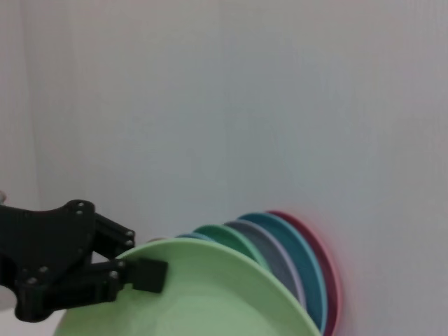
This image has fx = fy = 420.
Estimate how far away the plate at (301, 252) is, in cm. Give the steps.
Physical size ≈ 13.1 cm
Edge pixels: (260, 213), (327, 305)
Size in the image = √((327 - 260)² + (305 - 213)²) = 114 px
Distance = focal length × physical size / size in the image = 420 × 13.1 / 114 = 48.3 cm
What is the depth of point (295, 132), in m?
0.515
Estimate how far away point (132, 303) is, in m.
0.377
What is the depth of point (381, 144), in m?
0.444
